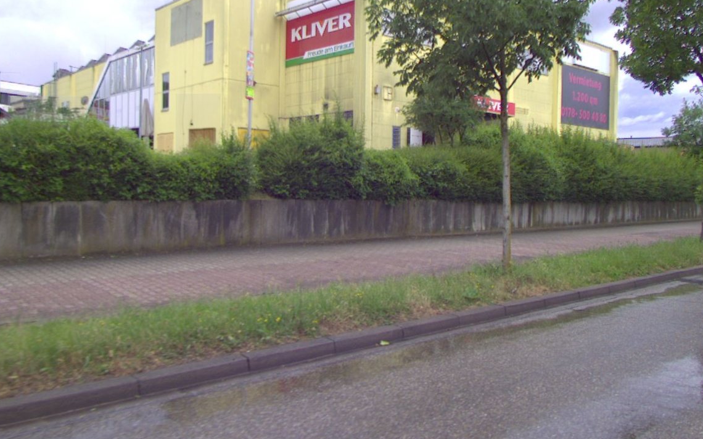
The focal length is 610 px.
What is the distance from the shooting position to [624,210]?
26.0 meters

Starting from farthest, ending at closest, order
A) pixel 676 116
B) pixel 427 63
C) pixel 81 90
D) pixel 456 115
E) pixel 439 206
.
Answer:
pixel 81 90 → pixel 676 116 → pixel 456 115 → pixel 439 206 → pixel 427 63

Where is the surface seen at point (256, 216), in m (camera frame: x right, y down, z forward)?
(-2.09, -0.08, 13.29)

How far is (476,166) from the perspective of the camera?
18.4m

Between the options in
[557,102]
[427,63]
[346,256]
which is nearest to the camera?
[427,63]

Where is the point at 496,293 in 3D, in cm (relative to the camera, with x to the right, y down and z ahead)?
(198, 96, 860)

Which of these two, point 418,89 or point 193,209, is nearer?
point 418,89

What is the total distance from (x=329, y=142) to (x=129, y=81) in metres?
30.5

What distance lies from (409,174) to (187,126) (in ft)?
70.9

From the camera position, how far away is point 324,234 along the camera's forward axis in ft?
48.3

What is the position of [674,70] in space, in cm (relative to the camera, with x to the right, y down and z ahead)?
(794, -356, 1560)

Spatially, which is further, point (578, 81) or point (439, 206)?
point (578, 81)

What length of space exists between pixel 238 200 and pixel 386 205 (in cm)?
463

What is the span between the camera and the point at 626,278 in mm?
10663

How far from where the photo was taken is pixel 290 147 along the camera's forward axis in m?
14.2

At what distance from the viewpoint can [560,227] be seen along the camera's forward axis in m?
21.6

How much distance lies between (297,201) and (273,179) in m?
0.80

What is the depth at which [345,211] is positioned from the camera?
15.2 m

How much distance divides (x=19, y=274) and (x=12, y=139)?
2.64 meters

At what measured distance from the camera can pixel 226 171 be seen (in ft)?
41.1

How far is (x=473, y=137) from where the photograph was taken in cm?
2069

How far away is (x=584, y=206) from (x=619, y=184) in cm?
180

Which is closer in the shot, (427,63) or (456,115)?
(427,63)
